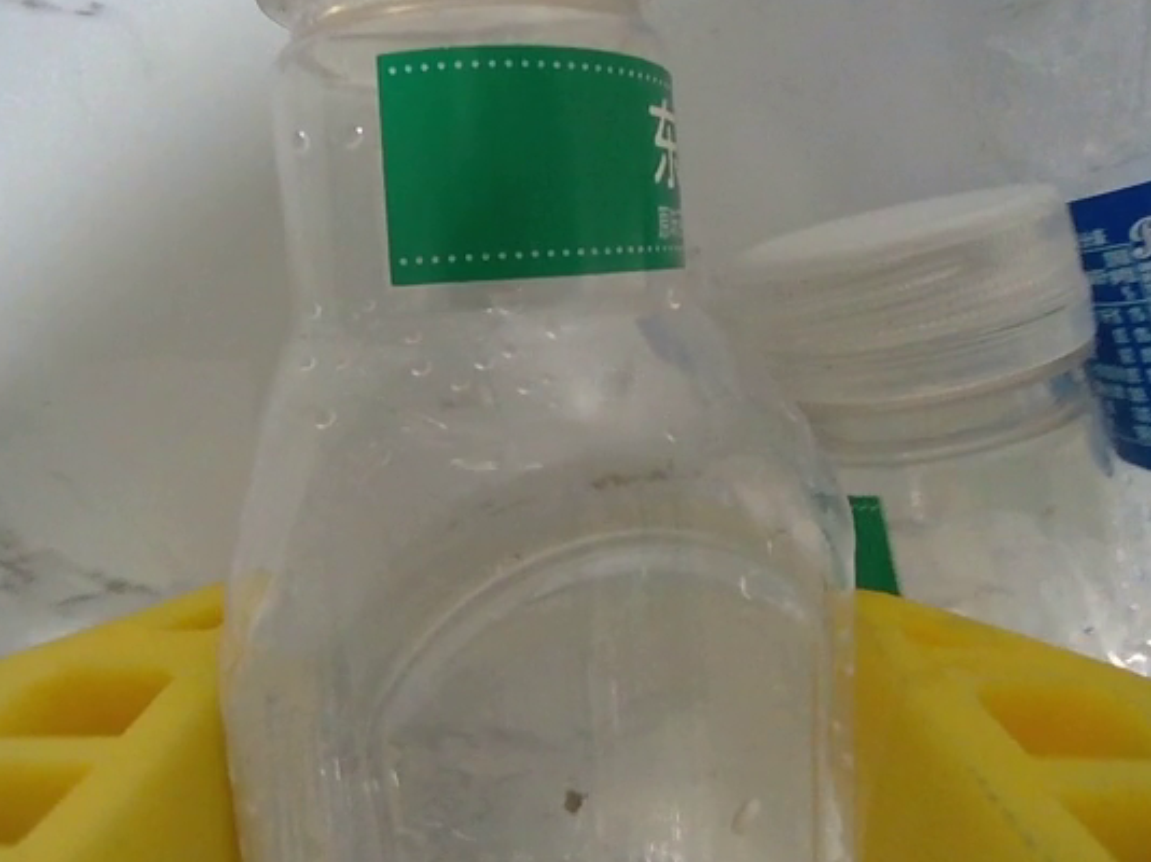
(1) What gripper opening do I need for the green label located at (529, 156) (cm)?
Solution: 2.0 centimeters
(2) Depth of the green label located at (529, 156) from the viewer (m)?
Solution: 0.075 meters
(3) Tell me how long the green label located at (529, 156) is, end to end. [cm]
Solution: 2.9 centimeters
